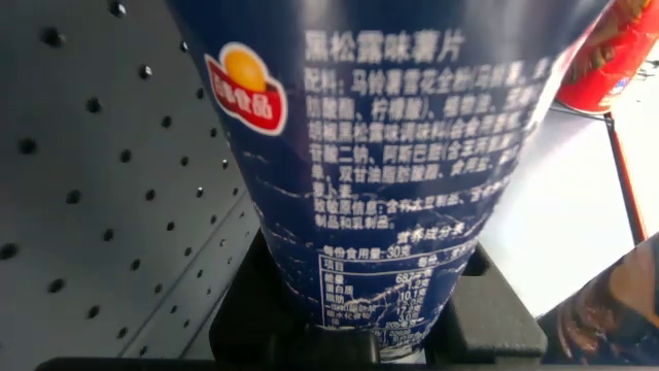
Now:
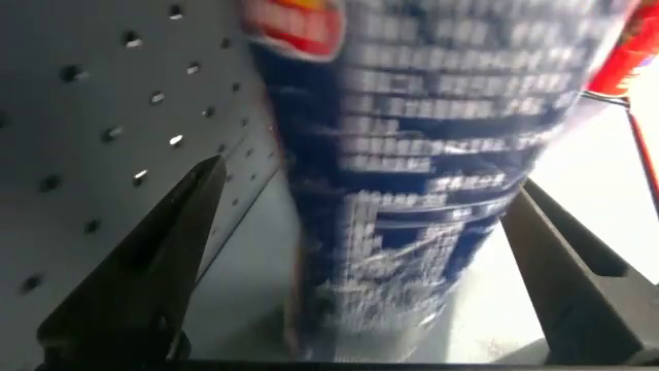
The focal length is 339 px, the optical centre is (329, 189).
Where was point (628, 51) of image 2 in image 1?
[605, 73]
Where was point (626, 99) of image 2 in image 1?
[609, 115]
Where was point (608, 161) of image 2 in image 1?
[588, 173]
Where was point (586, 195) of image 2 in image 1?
[566, 204]
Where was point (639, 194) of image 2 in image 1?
[614, 202]
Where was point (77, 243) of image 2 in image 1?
[158, 245]
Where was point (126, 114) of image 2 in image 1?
[191, 152]
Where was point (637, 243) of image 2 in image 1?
[609, 246]
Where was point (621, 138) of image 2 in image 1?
[601, 152]
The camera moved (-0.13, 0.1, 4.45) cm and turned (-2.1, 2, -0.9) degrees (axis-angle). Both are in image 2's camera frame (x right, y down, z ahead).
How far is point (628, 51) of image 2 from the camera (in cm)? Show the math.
Match in image 1: (605, 73)
Lens distortion: small
Without the rotation = (605, 73) rotated by (2.1, -2, 0.9) degrees = (591, 67)
Parallax in x = 591 - 628 = -37 px
Pixels from centre = 591 - 329 = 262 px
Depth = (focal length · move right - pixels from centre · move ahead) / parallax = (339 · (-0.13) - 262 · 4.45) / (-37) = (-44.07 - 1165.9) / (-37) = -1209.97 / (-37) = 32.7 cm
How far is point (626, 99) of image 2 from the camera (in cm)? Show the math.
Match in image 1: (609, 115)
Lens distortion: small
Without the rotation = (609, 115) rotated by (2.1, -2, 0.9) degrees = (593, 108)
Parallax in x = 593 - 626 = -33 px
Pixels from centre = 593 - 329 = 264 px
Depth = (focal length · move right - pixels from centre · move ahead) / parallax = (339 · (-0.13) - 264 · 4.45) / (-33) = (-44.07 - 1174.8) / (-33) = -1218.87 / (-33) = 36.9 cm
